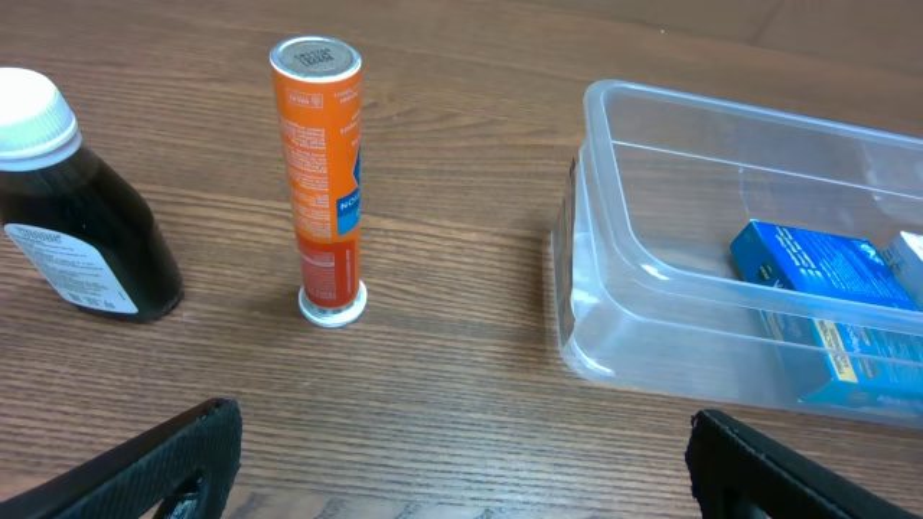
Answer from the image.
<question>Moving the center of a region of interest from the orange bottle at (315, 62) over to the white cap at (39, 131), is the horizontal move to the right or left?</question>
<answer>Left</answer>
<question>Sweeping your gaze from the left side of the picture, which of the white cap at (39, 131) or the orange bottle at (315, 62) would you notice later?</question>
<answer>The orange bottle</answer>
